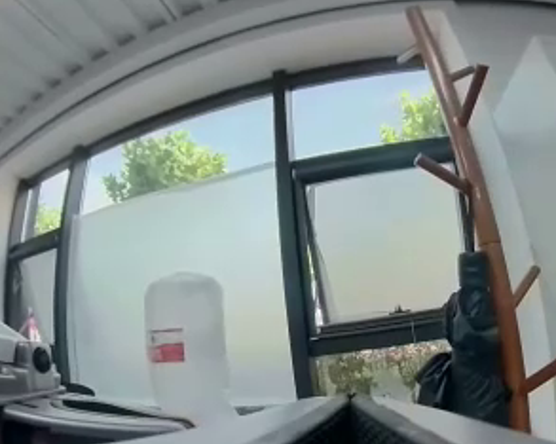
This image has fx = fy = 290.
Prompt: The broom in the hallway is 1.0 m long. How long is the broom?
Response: 1.0 m

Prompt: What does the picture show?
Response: A room with dark-framed, partly frosted windows, a large translucent bottle with a red and white label, and a wooden coat rack with dark items hanging on it.

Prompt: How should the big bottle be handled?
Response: Grip it gently so it doesn't dent.

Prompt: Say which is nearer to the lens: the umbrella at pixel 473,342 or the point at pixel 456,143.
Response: the umbrella

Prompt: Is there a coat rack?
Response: Yes, a wooden one.

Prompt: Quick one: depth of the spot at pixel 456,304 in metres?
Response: 0.30 m

